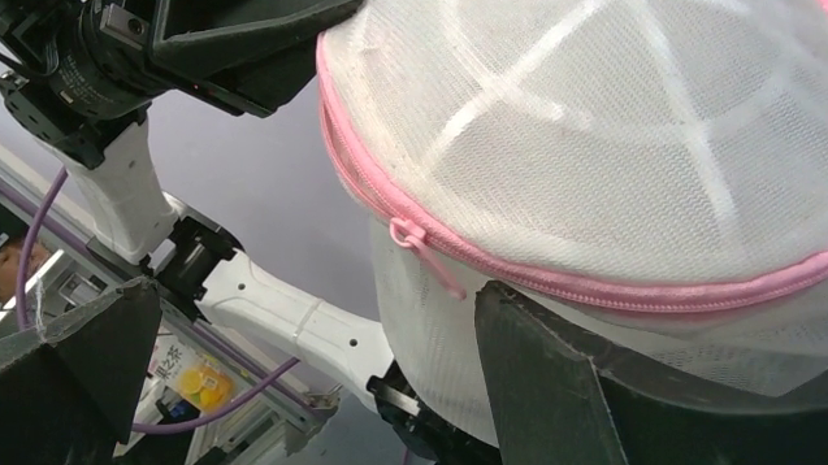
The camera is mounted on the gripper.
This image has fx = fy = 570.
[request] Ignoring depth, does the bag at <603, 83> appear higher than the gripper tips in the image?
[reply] yes
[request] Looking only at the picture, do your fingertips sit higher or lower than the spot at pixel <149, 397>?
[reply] higher
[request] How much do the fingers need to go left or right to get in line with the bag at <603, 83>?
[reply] 7.4 centimetres right
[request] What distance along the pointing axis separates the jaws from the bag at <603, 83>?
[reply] 3.4 centimetres
